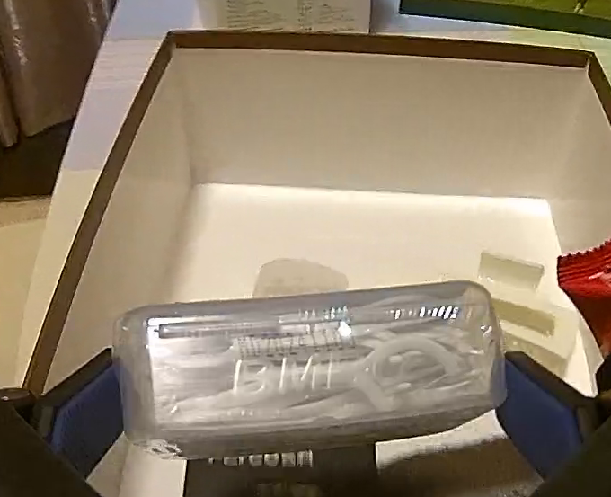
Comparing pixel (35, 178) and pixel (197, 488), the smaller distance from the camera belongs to pixel (197, 488).
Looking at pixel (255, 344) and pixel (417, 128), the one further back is pixel (417, 128).
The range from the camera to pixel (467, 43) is 35 centimeters.
